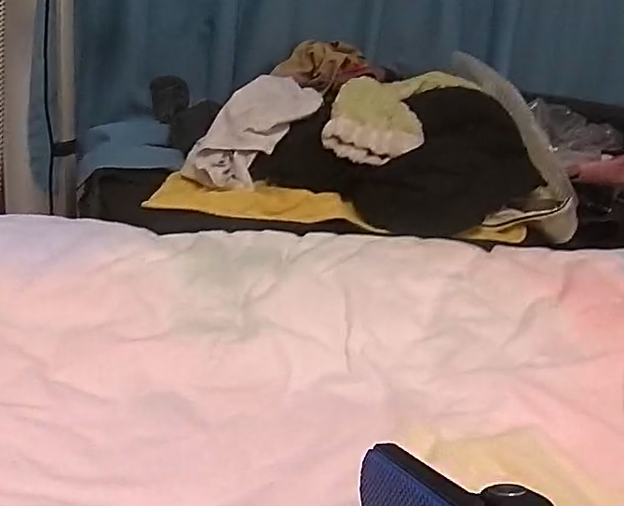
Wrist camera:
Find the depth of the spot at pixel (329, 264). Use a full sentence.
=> Looking through the camera, the spot at pixel (329, 264) is about 56 cm away.
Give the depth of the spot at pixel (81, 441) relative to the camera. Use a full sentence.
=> The distance from the camera to the spot at pixel (81, 441) is 33 cm.
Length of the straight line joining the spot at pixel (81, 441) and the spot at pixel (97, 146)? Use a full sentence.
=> distance from the spot at pixel (81, 441) to the spot at pixel (97, 146) is roughly 110 cm
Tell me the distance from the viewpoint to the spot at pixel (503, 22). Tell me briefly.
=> The depth of the spot at pixel (503, 22) is 159 cm.
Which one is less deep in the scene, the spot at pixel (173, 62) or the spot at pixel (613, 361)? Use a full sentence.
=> In this photo, of the spot at pixel (173, 62) and the spot at pixel (613, 361), the one closer to the camera is the spot at pixel (613, 361).
